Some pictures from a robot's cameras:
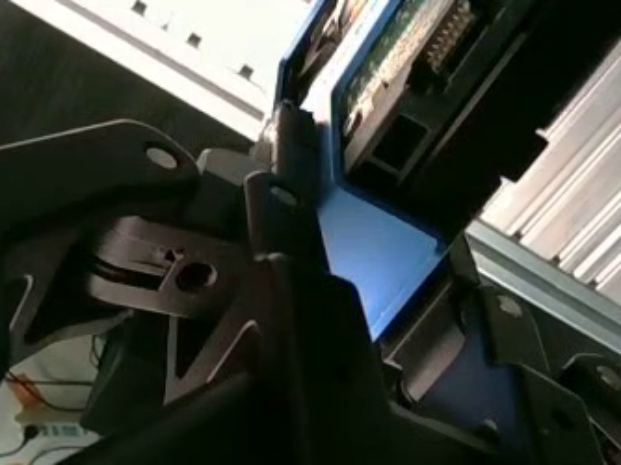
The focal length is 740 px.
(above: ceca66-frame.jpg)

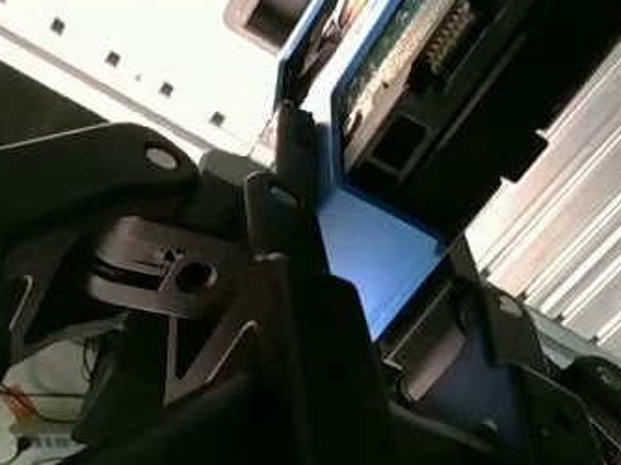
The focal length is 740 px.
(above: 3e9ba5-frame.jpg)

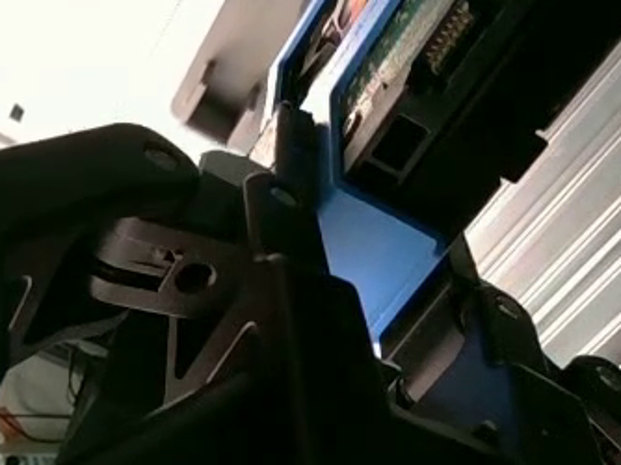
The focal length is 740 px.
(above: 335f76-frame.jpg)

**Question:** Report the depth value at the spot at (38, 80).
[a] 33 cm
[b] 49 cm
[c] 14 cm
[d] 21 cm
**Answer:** [b]

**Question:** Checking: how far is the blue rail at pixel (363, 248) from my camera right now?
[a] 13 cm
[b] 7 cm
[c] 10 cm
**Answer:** [a]

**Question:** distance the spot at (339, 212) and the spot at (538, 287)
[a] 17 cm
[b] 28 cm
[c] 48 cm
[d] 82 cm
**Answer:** [c]

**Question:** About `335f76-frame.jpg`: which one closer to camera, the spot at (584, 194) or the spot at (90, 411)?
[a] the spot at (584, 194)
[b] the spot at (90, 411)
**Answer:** [a]

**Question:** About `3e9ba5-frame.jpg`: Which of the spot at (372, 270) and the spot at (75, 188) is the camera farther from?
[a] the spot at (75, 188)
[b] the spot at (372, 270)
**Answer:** [b]

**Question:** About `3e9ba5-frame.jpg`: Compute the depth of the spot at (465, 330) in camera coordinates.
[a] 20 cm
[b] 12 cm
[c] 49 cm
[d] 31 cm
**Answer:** [b]

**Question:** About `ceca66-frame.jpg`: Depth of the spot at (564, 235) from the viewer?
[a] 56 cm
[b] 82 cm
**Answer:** [a]

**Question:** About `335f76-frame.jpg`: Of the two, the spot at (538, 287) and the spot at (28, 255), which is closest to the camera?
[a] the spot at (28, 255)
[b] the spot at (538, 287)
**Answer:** [a]

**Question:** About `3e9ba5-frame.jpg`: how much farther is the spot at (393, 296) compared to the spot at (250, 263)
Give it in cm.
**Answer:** 3 cm

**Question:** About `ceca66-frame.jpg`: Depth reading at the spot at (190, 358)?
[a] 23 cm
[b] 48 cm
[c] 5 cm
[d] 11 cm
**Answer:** [d]

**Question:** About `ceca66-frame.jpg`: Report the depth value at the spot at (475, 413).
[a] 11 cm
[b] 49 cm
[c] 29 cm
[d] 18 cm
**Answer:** [a]

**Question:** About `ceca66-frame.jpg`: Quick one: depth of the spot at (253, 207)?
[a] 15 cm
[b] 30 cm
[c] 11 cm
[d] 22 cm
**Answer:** [c]

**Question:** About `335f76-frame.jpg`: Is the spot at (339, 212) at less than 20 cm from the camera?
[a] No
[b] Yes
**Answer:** [b]

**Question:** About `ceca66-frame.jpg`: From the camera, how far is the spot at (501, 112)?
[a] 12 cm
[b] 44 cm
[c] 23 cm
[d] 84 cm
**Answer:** [a]

